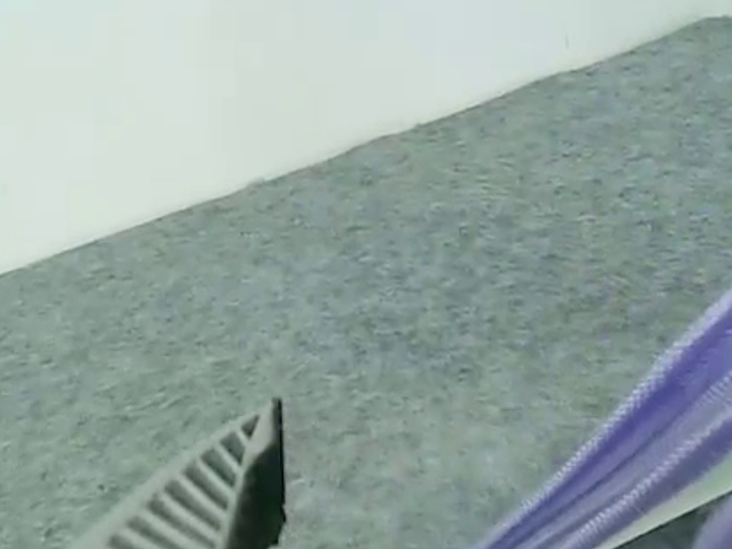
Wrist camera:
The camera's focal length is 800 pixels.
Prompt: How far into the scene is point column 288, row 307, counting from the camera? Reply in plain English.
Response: Its depth is about 0.460 m.

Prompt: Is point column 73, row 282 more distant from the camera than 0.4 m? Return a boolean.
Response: True

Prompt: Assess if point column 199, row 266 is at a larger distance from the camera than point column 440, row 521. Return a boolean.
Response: True

